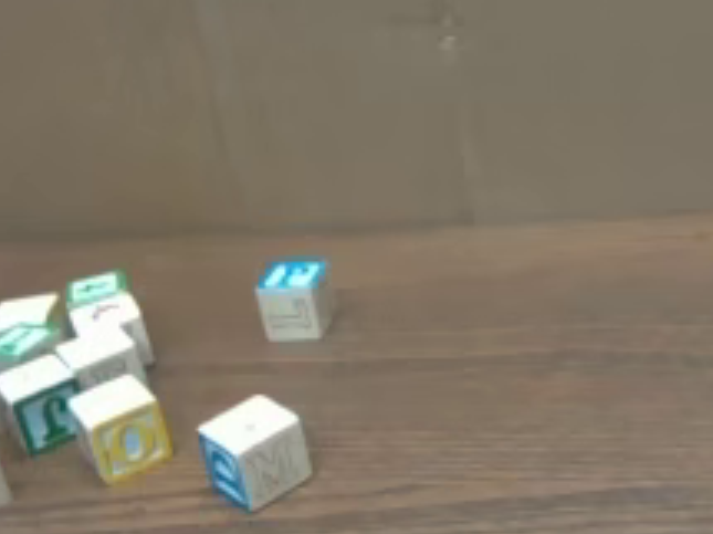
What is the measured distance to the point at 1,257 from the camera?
29.46 inches

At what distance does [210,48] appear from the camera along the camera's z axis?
0.661 meters

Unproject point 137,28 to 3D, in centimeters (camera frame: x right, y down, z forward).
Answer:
(-12.8, -14.4, 67.1)

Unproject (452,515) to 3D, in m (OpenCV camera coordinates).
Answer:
(0.037, 0.093, 0.402)

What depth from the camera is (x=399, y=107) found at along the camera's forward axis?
638 millimetres

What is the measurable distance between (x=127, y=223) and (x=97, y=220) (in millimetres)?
22

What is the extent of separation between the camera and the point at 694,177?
1.965ft

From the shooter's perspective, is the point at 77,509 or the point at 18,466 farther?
the point at 18,466

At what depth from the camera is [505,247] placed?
0.613m

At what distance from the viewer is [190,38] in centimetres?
66.3

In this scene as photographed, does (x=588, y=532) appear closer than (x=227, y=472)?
Yes

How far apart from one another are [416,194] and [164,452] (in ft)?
0.823

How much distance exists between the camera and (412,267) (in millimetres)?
613

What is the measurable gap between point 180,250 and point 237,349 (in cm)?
15.7

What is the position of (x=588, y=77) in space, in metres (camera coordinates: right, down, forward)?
(0.131, -0.106, 0.593)

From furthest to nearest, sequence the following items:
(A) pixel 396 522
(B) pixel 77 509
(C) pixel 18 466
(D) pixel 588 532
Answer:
(C) pixel 18 466 > (B) pixel 77 509 > (A) pixel 396 522 > (D) pixel 588 532

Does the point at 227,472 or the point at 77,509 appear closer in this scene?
the point at 227,472

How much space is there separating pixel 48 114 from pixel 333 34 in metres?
0.208

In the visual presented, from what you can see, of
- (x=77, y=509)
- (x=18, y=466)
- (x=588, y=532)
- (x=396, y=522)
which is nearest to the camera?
(x=588, y=532)

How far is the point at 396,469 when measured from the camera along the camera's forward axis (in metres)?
0.437

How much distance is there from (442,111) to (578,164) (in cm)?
8.5

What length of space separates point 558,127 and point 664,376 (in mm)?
201

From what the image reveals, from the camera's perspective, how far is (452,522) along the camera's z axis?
39.8 cm
